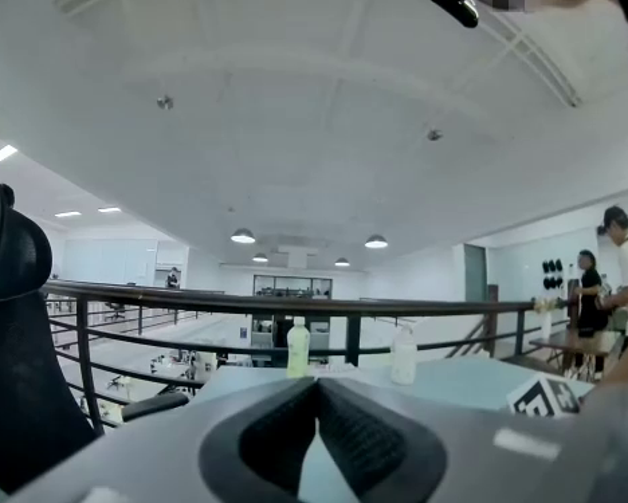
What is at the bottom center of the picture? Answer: Dark gripper jaws
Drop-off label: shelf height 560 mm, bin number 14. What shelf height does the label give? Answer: The label gives a shelf height of 560 mm.
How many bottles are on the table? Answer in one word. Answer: Two
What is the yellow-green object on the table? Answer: It is a plastic bottle with a pale cap.
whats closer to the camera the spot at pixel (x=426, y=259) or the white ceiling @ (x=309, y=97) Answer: the white ceiling @ (x=309, y=97)
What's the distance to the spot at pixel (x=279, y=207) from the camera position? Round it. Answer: about 520 cm
